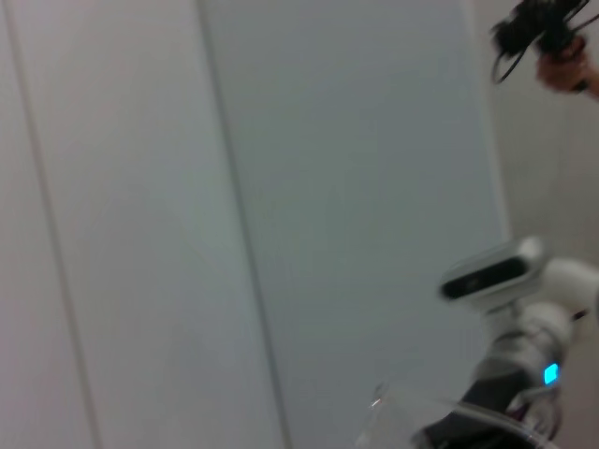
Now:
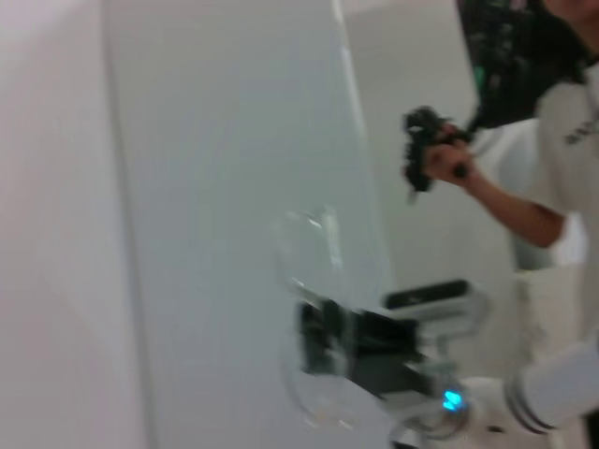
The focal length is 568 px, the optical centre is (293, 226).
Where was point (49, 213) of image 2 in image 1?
[160, 156]
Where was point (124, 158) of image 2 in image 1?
[222, 81]
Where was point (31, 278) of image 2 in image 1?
[152, 223]
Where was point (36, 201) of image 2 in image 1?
[148, 146]
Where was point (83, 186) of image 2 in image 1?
[187, 119]
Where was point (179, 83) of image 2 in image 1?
out of view
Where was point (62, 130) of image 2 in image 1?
[162, 64]
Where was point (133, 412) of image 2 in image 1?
[250, 327]
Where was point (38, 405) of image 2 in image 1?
[171, 336]
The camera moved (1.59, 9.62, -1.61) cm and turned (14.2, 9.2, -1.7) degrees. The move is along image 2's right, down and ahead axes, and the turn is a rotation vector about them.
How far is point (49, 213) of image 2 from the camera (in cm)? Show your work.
Same point in image 1: (160, 156)
Lens distortion: small
Corrected for the turn = (160, 156) rotated by (-14.2, -9.2, 1.7) degrees = (59, 292)
Disparity in y = 292 - 213 = 79 px
Pixels from centre = 292 - 226 = 66 px
Depth = (focal length × move down - pixels from centre × move ahead) / disparity = (568 × 9.62 - 66 × (-1.61)) / 79 = (5464.16 - (-106.26)) / 79 = 5570.42 / 79 = 70.5 cm
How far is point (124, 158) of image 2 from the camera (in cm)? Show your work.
Same point in image 1: (222, 81)
Lens distortion: small
Corrected for the turn = (222, 81) rotated by (-14.2, -9.2, 1.7) degrees = (132, 219)
Disparity in y = 219 - 158 = 61 px
Pixels from centre = 219 - 226 = -7 px
Depth = (focal length × move down - pixels from centre × move ahead) / disparity = (568 × 9.62 - (-7) × (-1.61)) / 61 = (5464.16 - 11.27) / 61 = 5452.89 / 61 = 89.4 cm
